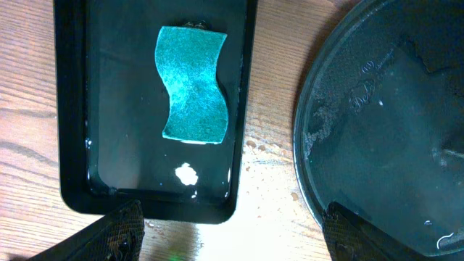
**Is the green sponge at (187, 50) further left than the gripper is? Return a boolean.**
True

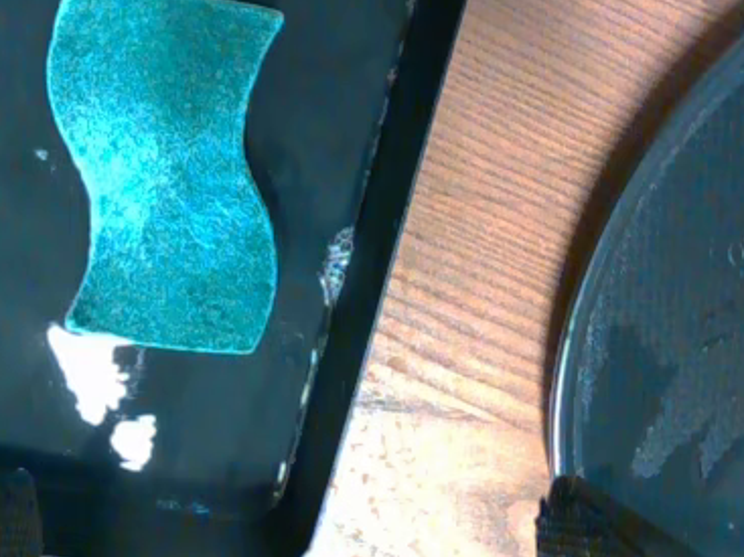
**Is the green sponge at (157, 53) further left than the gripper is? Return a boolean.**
True

